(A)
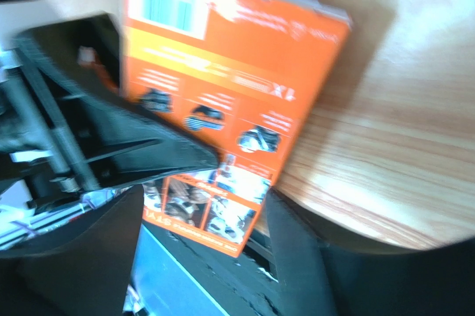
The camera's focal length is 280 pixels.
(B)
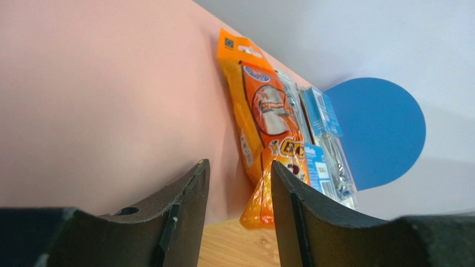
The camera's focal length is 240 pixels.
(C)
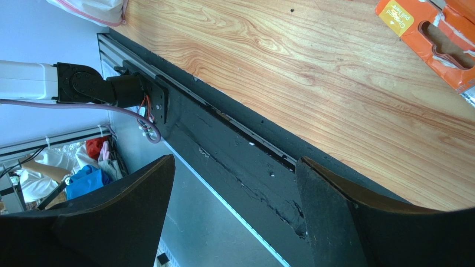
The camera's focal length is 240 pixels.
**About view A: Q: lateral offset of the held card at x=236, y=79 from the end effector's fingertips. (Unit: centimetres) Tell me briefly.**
1.7 cm to the right, approximately.

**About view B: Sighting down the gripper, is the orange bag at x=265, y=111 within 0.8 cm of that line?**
No.

